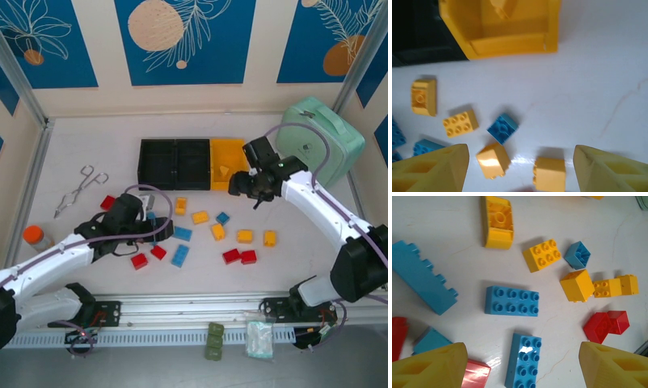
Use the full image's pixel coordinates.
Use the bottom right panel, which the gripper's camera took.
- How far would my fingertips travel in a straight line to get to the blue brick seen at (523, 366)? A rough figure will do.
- approximately 10 centimeters
